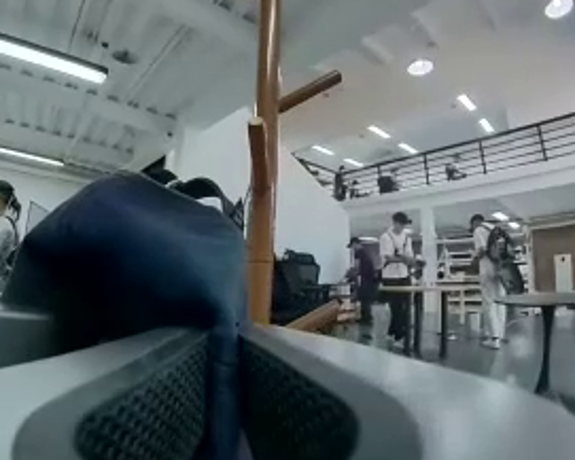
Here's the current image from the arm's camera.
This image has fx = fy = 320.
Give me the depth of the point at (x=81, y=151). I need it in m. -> 4.25
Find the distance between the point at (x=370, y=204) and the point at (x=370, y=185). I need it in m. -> 0.64
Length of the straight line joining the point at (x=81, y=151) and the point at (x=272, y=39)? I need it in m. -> 5.10
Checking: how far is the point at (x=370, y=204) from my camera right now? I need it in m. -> 7.00
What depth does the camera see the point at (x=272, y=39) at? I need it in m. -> 0.39
